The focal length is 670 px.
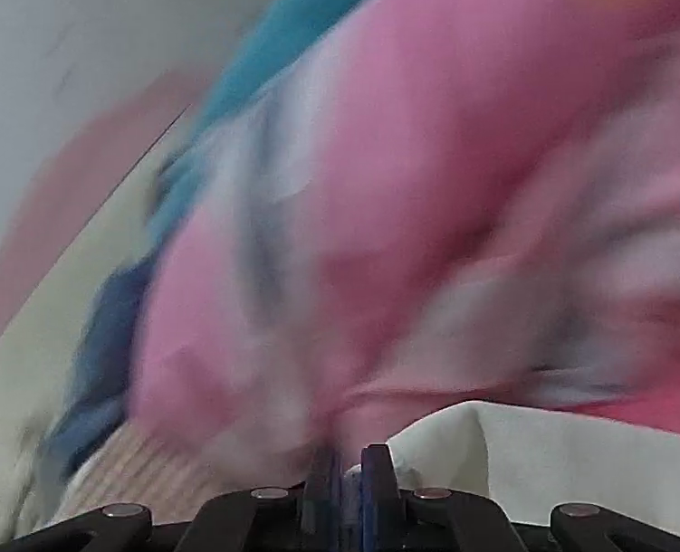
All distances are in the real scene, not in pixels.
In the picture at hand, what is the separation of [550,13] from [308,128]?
17.2 centimetres

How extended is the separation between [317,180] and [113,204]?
1.12m

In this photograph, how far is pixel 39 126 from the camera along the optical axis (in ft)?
4.92

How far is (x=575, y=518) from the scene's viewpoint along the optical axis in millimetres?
85

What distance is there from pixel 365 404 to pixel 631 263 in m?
0.22

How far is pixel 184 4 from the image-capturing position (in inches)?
73.75

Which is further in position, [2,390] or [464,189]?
[2,390]

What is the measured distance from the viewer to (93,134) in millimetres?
1525

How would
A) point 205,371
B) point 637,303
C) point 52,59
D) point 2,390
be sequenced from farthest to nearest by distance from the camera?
point 52,59
point 2,390
point 205,371
point 637,303

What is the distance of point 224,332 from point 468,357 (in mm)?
177

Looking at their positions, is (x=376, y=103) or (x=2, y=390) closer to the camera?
(x=376, y=103)

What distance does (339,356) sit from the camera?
47.8cm

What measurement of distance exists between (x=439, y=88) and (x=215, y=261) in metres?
0.21

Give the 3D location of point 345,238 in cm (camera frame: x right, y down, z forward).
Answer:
(0.3, -2.3, 42.4)

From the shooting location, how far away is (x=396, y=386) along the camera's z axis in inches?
18.46

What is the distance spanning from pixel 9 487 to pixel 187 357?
660 mm

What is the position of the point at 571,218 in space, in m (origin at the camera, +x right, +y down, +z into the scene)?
(0.134, -0.034, 0.377)

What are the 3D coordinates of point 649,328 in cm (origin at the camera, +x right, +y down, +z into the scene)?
(17.5, 2.9, 35.7)

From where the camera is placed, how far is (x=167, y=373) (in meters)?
0.53

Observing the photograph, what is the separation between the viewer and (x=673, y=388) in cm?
37.1

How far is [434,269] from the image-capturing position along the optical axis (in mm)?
427

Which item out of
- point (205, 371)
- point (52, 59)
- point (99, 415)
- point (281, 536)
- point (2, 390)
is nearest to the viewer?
point (281, 536)
